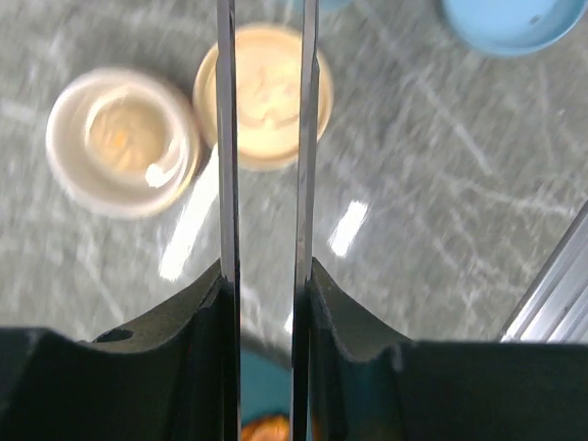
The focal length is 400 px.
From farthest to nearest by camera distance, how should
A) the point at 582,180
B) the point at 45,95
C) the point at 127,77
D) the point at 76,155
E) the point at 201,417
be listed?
1. the point at 582,180
2. the point at 45,95
3. the point at 76,155
4. the point at 127,77
5. the point at 201,417

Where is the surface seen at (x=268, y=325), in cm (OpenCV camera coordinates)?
(-2.6, 10.9, 41.5)

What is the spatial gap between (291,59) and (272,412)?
1.159ft

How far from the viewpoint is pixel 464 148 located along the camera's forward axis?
376mm

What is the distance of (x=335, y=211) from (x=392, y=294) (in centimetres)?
10.7

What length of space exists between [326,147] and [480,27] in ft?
0.532

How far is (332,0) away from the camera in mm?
335

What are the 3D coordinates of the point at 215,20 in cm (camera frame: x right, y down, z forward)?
(-6.7, -17.1, 33.8)

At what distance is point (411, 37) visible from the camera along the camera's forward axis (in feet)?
1.144

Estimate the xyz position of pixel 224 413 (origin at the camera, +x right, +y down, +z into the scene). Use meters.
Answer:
(-0.020, 0.054, 0.113)

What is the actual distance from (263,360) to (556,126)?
1.184 feet

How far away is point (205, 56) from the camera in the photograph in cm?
34.4

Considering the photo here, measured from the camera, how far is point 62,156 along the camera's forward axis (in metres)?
0.310

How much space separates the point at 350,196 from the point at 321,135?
65 mm

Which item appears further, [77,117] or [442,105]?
[442,105]

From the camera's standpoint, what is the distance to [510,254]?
0.407 metres

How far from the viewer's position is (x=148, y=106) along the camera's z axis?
1.032ft

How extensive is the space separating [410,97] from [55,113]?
0.295 metres

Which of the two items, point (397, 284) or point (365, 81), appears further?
point (397, 284)

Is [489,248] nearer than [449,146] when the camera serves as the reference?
No

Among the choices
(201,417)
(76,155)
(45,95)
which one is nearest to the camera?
(201,417)

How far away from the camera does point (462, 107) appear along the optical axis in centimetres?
36.6

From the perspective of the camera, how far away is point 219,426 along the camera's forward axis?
0.104 metres
